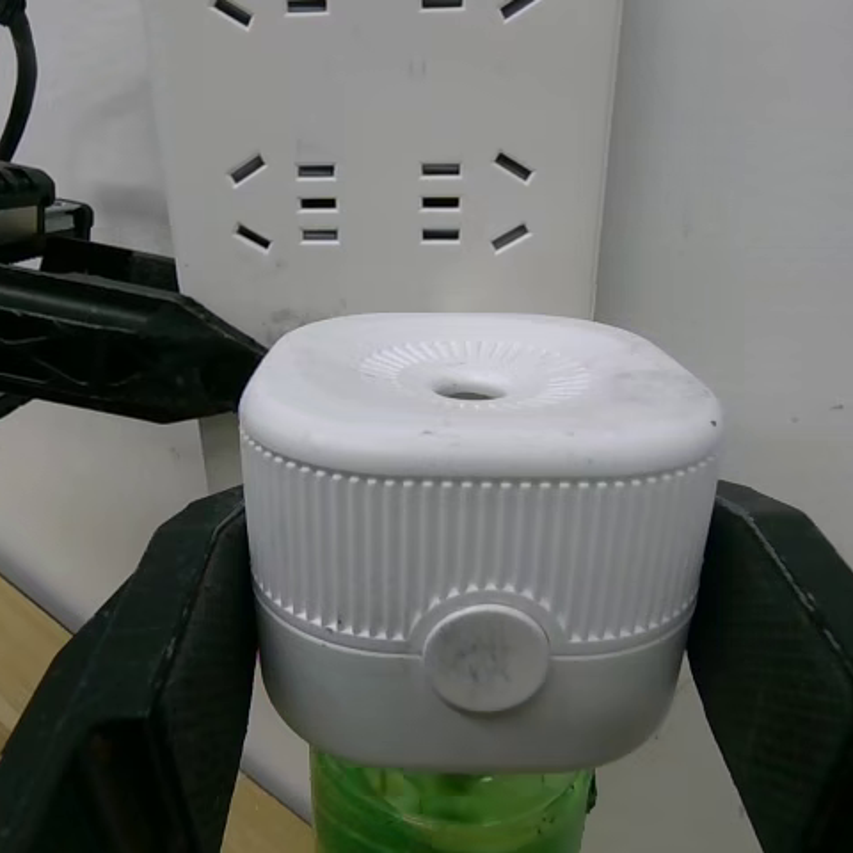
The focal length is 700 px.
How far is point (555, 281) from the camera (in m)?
0.13
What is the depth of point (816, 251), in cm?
13.9
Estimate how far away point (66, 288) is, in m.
0.14
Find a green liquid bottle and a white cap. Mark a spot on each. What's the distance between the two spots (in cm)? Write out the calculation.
Green liquid bottle: pixel (370, 809), depth ≈ 8.8 cm
White cap: pixel (480, 489), depth ≈ 6.7 cm
Offset across the image ≈ 4.4 cm
Depth offset = 8.8 - 6.7 = 2.1 cm
Total distance = sqrt(offset across the image^2 + depth offset^2) = sqrt(4.4^2 + 2.1^2) = 4.9 cm
